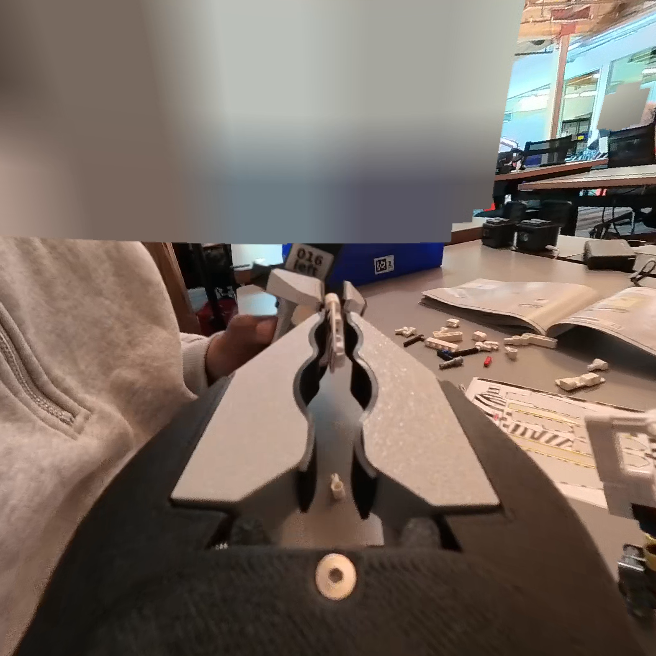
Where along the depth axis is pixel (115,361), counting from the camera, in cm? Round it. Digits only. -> 23
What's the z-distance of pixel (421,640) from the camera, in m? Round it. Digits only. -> 0.04
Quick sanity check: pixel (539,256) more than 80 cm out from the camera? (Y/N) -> N
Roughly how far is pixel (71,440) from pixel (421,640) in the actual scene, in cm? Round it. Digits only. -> 20
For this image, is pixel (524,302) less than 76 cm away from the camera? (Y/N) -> Y
